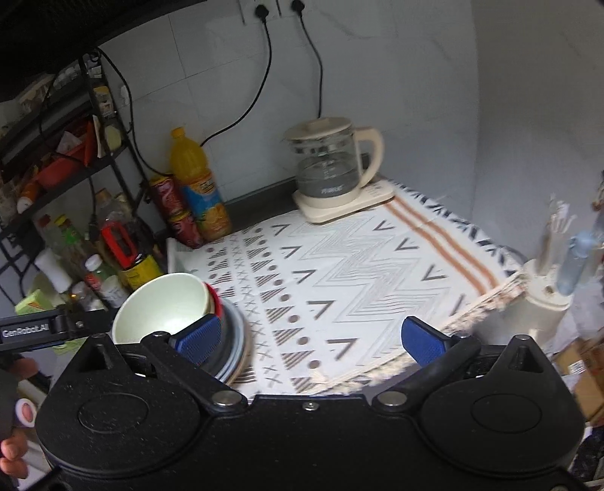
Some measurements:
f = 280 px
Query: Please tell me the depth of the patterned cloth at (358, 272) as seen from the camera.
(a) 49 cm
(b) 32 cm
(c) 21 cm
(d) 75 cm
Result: (a) 49 cm
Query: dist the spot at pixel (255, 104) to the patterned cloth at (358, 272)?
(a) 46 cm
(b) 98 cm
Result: (a) 46 cm
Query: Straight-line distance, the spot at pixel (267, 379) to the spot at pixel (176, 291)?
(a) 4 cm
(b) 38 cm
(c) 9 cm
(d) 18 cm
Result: (d) 18 cm
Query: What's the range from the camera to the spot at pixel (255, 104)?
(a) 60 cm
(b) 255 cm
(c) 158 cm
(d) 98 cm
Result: (a) 60 cm
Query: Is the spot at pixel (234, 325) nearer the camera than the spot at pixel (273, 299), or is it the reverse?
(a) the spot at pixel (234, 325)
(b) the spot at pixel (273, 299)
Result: (a) the spot at pixel (234, 325)
